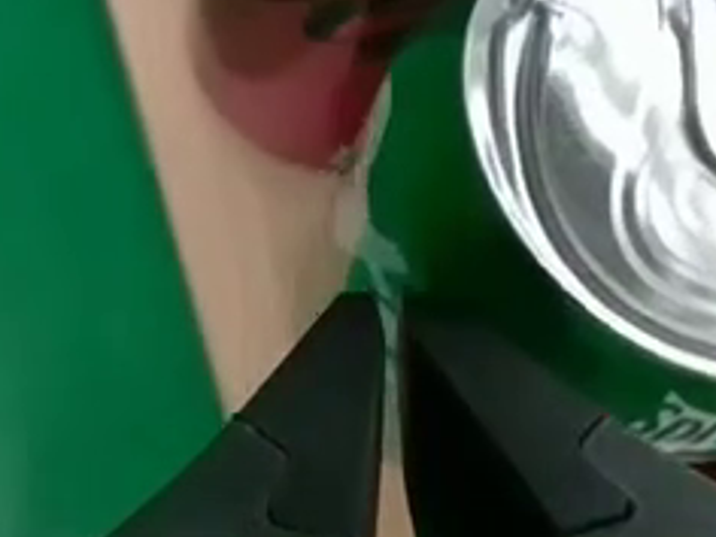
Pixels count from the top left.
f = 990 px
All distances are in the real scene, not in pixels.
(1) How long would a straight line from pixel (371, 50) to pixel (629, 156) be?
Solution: Straight line: 6.0 centimetres.
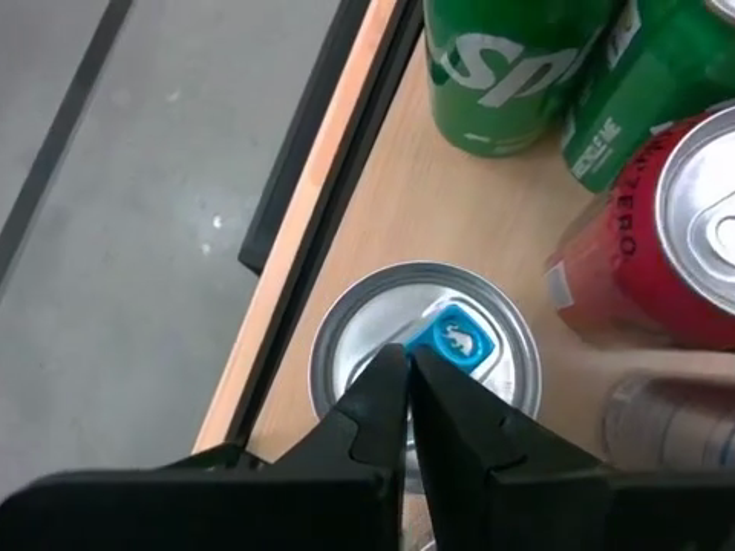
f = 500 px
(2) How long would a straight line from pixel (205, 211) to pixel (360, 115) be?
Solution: Straight line: 99.0 centimetres.
